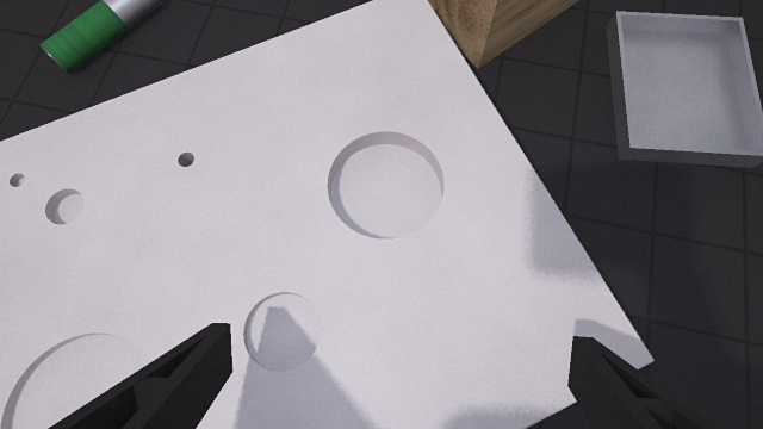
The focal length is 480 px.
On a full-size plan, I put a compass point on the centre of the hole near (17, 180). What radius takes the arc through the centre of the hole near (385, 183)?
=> Around 115 millimetres.
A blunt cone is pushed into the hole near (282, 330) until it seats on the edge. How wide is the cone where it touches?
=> Around 22 millimetres.
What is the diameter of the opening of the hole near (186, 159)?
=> Around 5 millimetres.
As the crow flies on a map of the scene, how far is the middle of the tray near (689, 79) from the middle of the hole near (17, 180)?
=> Around 240 millimetres.
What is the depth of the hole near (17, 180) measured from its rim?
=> Around 3 millimetres.
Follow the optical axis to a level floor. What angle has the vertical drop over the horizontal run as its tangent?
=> Around 70°.
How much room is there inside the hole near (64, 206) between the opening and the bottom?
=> Around 4 millimetres.
